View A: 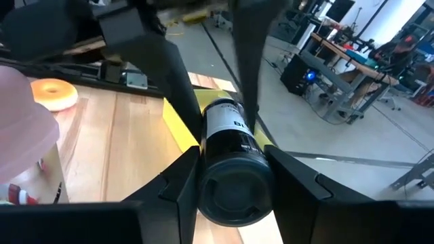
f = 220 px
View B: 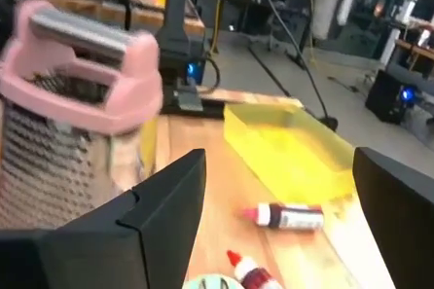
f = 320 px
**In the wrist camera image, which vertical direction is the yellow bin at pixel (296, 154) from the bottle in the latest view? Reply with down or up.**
up

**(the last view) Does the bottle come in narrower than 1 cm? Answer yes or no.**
no

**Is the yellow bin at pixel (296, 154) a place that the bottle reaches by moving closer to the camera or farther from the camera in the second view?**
farther

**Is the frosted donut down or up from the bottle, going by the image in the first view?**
up

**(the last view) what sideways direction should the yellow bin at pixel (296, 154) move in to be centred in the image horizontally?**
left

